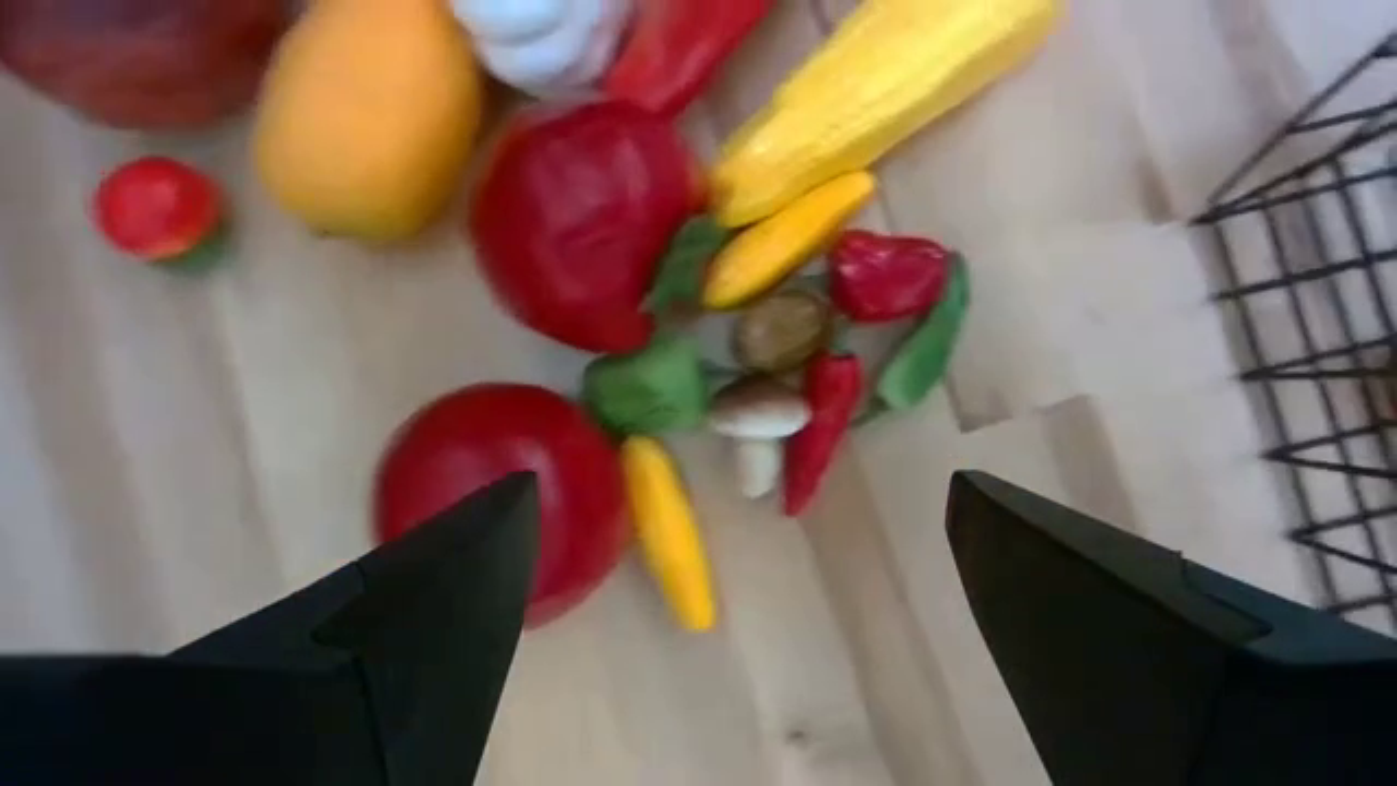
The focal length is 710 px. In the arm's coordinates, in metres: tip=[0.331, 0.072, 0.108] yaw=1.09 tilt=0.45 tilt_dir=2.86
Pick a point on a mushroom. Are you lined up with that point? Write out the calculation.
Mushroom: pixel (758, 413)
Spot straight below the gripper: (763, 476)
Offset right in the image ~ -0.001 m
Offset up in the image ~ 0.017 m
Image right, in the arm's axes = (cos(yaw), sin(yaw)) = (cos(1.09), sin(1.09)) = (0.462, 0.887)
Image up, in the arm's axes = (-sin(yaw), cos(yaw)) = (-0.887, 0.462)
Move = offset right * image right + offset up * image up = -0.001 * (0.462, 0.887) + 0.017 * (-0.887, 0.462) = (-0.016, 0.007) m
Target = tip + move = (0.331, 0.072) + (-0.016, 0.007) = (0.315, 0.079) m
Distance to move = sqrt((-0.016)**2 + 0.007**2) = 0.017 m
Lined up (within 0.02 m)? 0.017 < 0.02, so yes
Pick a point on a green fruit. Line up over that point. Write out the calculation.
Green fruit: pixel (642, 385)
Spot straight below the gripper: (763, 476)
Offset right in the image ~ -0.034 m
Offset up in the image ~ 0.026 m
Image right, in the arm's axes = (cos(yaw), sin(yaw)) = (cos(1.09), sin(1.09)) = (0.462, 0.887)
Image up, in the arm's axes = (-sin(yaw), cos(yaw)) = (-0.887, 0.462)
Move = offset right * image right + offset up * image up = -0.034 * (0.462, 0.887) + 0.026 * (-0.887, 0.462) = (-0.039, -0.018) m
Target = tip + move = (0.331, 0.072) + (-0.039, -0.018) = (0.292, 0.054) m
Distance to move = sqrt((-0.039)**2 + (-0.018)**2) = 0.043 m
Lined up before moving (within 0.02 m)? 0.043 >= 0.02, so no
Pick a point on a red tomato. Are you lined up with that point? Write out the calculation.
Red tomato: pixel (158, 199)
Spot straight below the gripper: (763, 476)
Offset right in the image ~ -0.183 m
Offset up in the image ~ 0.083 m
Image right, in the arm's axes = (cos(yaw), sin(yaw)) = (cos(1.09), sin(1.09)) = (0.462, 0.887)
Image up, in the arm's axes = (-sin(yaw), cos(yaw)) = (-0.887, 0.462)
Move = offset right * image right + offset up * image up = -0.183 * (0.462, 0.887) + 0.083 * (-0.887, 0.462) = (-0.158, -0.124) m
Target = tip + move = (0.331, 0.072) + (-0.158, -0.124) = (0.173, -0.052) m
Distance to move = sqrt((-0.158)**2 + (-0.124)**2) = 0.201 m
Lined up (within 0.02 m)? 0.201 >= 0.02, so no
